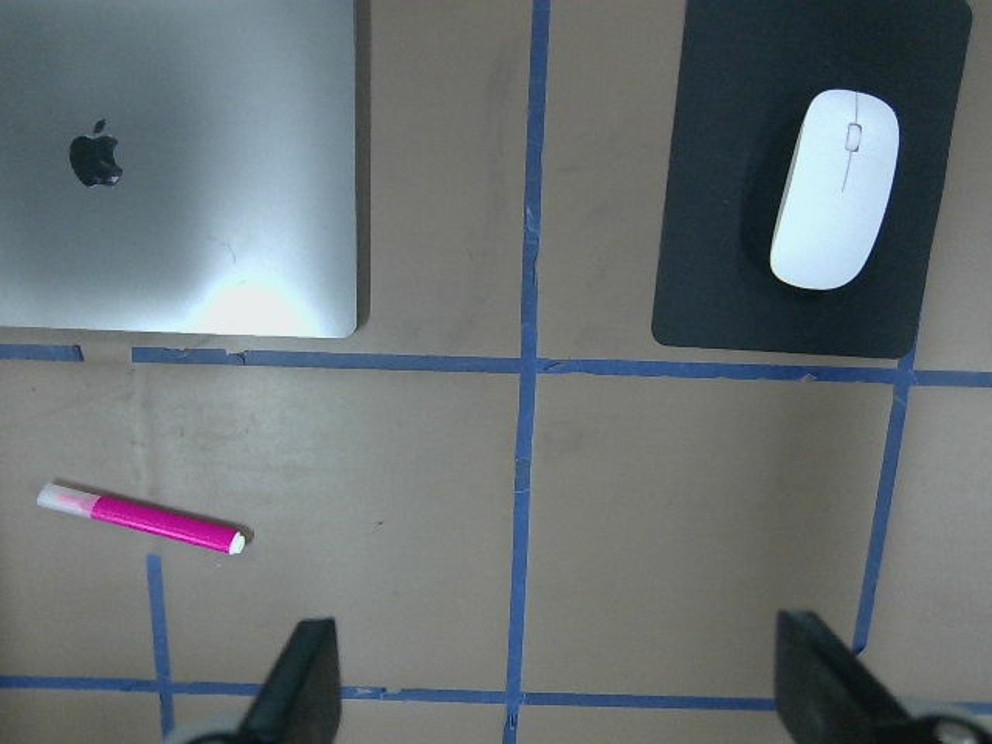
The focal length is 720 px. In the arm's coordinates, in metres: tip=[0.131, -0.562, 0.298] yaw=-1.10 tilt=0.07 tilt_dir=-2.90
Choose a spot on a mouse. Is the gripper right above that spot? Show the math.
Mouse: at (842, 171)
Going straight down, the gripper lands at: (527, 388)
Offset right in the image ≈ 0.179 m
Offset up in the image ≈ 0.129 m
Image right, in the arm's axes = (cos(yaw), sin(yaw)) = (cos(-1.10), sin(-1.10)) = (0.454, -0.891)
Image up, in the arm's axes = (-sin(yaw), cos(yaw)) = (0.891, 0.454)
Move = offset right * image right + offset up * image up = 0.179 * (0.454, -0.891) + 0.129 * (0.891, 0.454) = (0.196, -0.101) m
New position = tip + move = (0.131, -0.562) + (0.196, -0.101) = (0.327, -0.663) m
Length of the move = sqrt(0.196^2 + (-0.101)^2) = 0.220 m
Lined up (within 0.02 m)? 0.220 >= 0.02, so no
